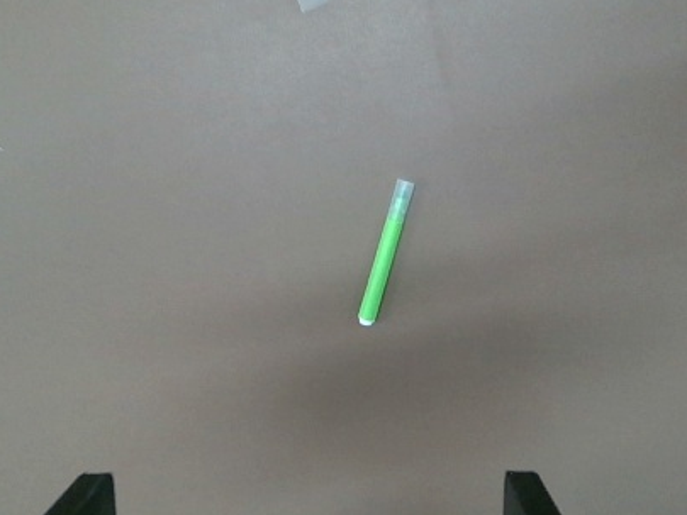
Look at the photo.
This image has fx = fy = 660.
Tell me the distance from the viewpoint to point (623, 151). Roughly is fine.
Close to 0.55 metres.
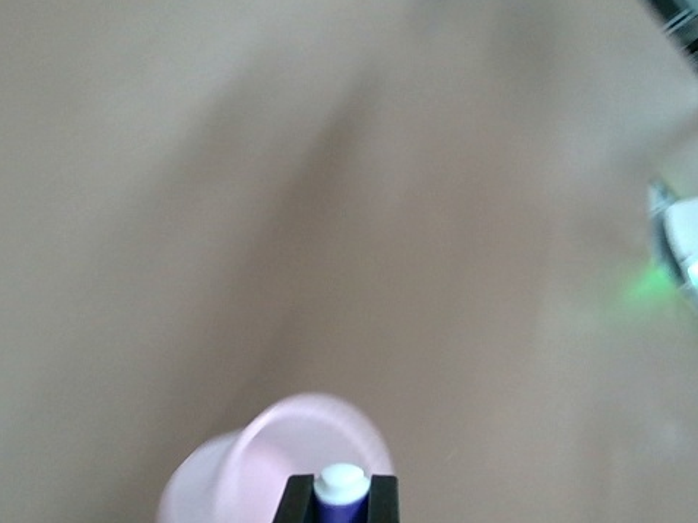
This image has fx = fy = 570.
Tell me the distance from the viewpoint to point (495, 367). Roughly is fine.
Close to 0.52 metres.
